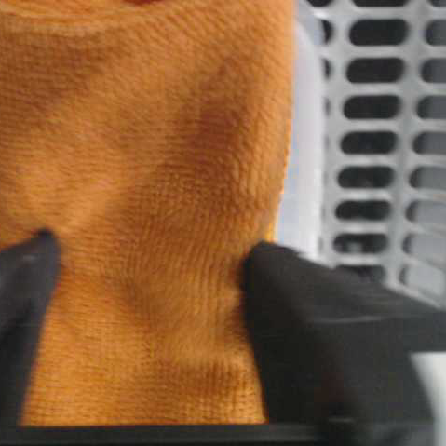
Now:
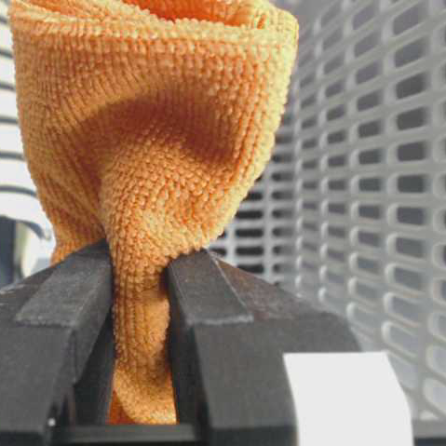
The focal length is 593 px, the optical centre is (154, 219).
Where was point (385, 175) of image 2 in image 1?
out of view
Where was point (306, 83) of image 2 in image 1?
out of view
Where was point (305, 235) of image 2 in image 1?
out of view
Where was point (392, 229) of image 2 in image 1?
out of view
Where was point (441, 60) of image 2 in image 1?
out of view
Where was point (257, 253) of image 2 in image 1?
[378, 217]
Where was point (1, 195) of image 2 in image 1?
out of view
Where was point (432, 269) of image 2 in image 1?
out of view
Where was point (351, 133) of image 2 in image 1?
out of view
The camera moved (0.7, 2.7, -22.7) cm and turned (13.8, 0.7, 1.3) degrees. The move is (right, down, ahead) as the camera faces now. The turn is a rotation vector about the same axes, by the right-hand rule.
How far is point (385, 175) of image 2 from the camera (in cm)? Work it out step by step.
Match in image 1: out of view, so can't triangulate
Estimated depth ≈ 31.1 cm
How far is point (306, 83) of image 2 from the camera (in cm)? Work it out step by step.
Match in image 1: out of view, so can't triangulate
Estimated depth ≈ 41.5 cm
